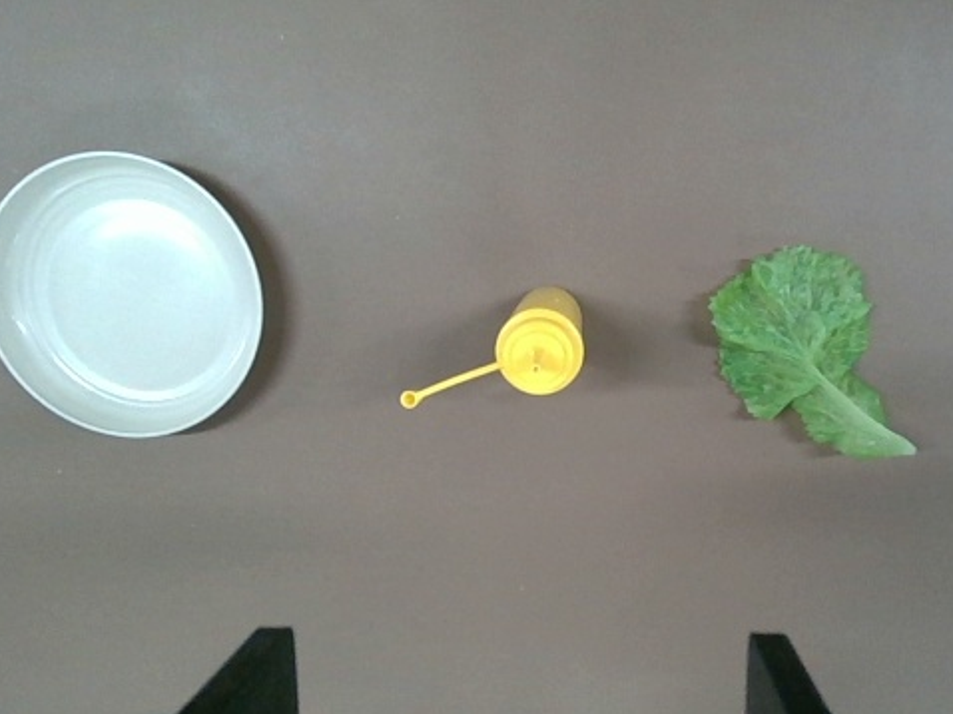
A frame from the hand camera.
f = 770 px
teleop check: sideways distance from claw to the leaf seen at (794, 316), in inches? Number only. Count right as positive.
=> 6.5
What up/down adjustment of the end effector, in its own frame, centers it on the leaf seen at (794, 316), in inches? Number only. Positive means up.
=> 2.1
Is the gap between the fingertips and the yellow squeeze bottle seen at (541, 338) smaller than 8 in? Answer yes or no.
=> no
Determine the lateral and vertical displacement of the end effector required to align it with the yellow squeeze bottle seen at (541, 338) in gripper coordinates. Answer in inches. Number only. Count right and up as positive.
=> -0.3, 1.9
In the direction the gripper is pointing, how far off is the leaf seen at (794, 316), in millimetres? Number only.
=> 380
